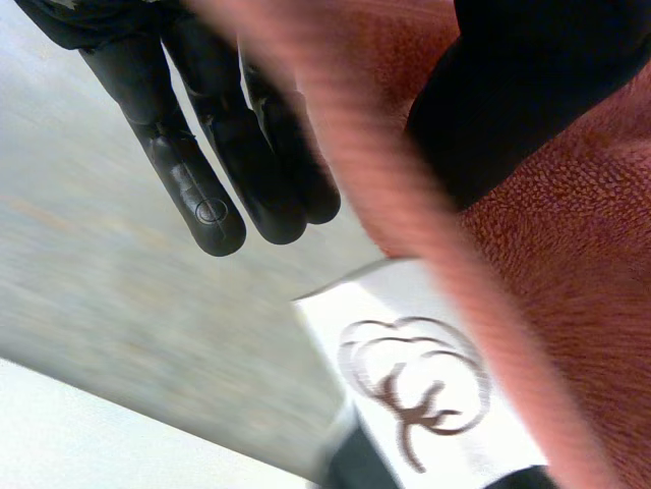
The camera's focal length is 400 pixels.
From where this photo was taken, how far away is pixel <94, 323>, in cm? I'd say 64.1 cm.
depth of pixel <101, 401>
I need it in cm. 62.9 cm, roughly.
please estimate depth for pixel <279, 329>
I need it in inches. Maybe 27.5 in.
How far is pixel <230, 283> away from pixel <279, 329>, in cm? Estimated: 11.6 cm.
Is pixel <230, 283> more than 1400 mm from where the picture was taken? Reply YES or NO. NO
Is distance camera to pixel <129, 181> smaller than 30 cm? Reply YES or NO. NO
